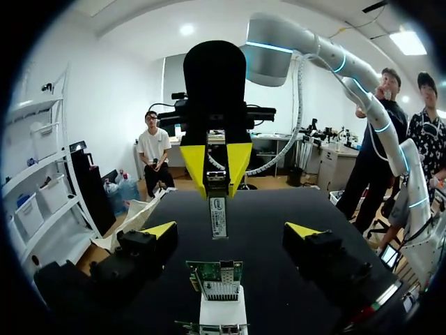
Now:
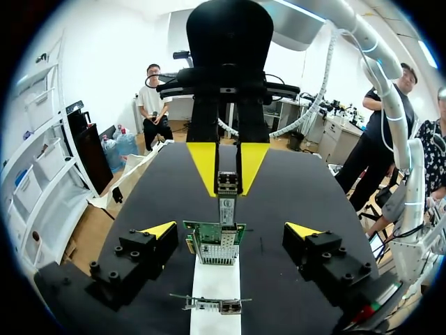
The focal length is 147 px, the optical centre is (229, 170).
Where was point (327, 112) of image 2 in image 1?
[321, 141]
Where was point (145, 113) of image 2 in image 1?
[145, 160]
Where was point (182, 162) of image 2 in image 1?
[184, 208]
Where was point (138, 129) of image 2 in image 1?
[139, 175]
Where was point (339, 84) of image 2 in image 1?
[328, 111]
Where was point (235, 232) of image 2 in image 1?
[233, 268]
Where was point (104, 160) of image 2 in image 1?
[107, 203]
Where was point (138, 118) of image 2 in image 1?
[139, 165]
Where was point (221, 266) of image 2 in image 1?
[225, 302]
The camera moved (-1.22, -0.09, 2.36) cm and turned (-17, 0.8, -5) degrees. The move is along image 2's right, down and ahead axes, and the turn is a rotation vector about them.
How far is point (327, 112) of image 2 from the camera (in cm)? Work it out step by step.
Match in image 1: (321, 141)
Lens distortion: too large to triangulate
Depth by eye ≈ 157.7 cm
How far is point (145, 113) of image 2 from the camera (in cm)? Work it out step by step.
Match in image 1: (145, 160)
Lens distortion: too large to triangulate
Depth by eye ≈ 137.0 cm
